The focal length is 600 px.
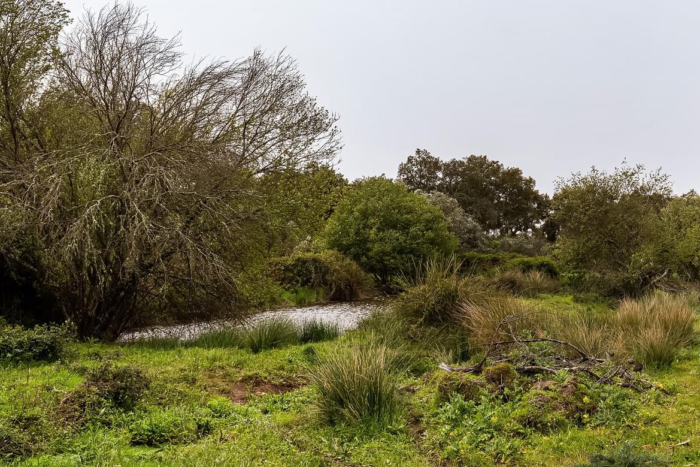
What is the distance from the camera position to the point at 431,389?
7.78 m

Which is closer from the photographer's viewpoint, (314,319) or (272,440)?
(272,440)

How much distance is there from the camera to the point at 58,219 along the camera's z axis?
11776mm

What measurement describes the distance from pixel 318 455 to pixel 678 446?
3252mm

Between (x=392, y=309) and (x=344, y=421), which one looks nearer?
(x=344, y=421)

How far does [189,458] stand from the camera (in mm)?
5472

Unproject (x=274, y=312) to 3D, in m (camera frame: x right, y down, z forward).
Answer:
(-2.50, 2.59, 19.59)

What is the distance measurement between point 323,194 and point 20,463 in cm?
1114

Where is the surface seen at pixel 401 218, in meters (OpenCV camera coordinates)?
(2.00, -0.58, 23.29)

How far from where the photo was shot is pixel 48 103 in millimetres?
13672

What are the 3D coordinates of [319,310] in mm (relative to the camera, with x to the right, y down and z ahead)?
(-1022, 2577, 19806)

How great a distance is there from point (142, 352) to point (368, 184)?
15000 mm

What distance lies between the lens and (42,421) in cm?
597

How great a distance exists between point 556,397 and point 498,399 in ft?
2.10

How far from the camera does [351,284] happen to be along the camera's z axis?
2316cm

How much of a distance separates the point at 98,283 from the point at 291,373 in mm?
5147

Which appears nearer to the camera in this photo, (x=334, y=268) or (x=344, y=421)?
(x=344, y=421)

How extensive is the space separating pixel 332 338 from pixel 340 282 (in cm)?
952

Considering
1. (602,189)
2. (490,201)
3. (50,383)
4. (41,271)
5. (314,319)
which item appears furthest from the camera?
(490,201)

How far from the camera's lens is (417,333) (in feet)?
38.6

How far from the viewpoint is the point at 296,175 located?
1507 cm

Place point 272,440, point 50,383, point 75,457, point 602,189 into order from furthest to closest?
point 602,189 → point 50,383 → point 272,440 → point 75,457

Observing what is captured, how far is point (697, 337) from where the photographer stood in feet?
33.6
